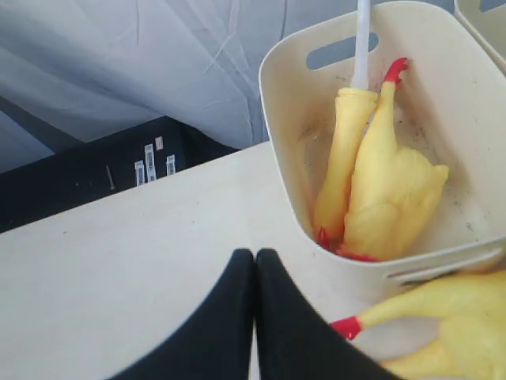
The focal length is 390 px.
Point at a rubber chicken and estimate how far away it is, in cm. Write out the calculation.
Location: (396, 184)
Endpoints: (358, 151), (445, 180)
Size in pixels = sqrt((445 - 358)**2 + (180 - 151)**2) = 92 px
Actual size ~ 8.1 cm
Depth = focal length * actual size / size in pixels = 390 * 8.1 / 92 = 34.3 cm
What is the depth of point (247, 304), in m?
0.086
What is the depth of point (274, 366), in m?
0.063
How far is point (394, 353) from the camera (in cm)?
34.2
